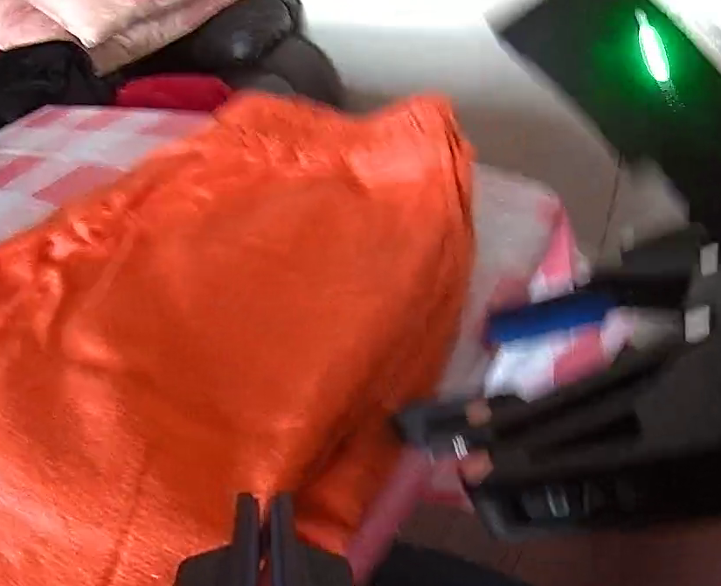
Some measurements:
Q: How far away from the viewer does pixel (302, 23) sit (millimetres)? Tell me briefly.
A: Maybe 1079 mm.
Q: what depth is pixel (391, 465) at
Measure in millimetres. Tell me briefly.
A: Maybe 177 mm.
Q: How far into the scene is pixel (662, 494), counting from the camera (millimetres)? Tell me briefly.
A: Somewhere near 94 mm.
Q: What is the distance between pixel (161, 77) and pixel (302, 23), measured point to point (millimetres)? Tell me briefly.
A: Roughly 453 mm in a straight line.
Q: depth of pixel (159, 390)
Measure in millimetres. Tell me briefly.
A: Approximately 189 mm.
Q: dist pixel (662, 494) to pixel (391, 465) (millimetres)? Tell me briefly.
A: The distance is about 101 mm.
Q: If I'm looking through this camera, how far away is pixel (372, 21) (millimetres)? Tell me briefly.
A: That's 1013 mm.
Q: camera distance: pixel (321, 48) less than pixel (161, 77)? Reply YES or NO.
A: NO.
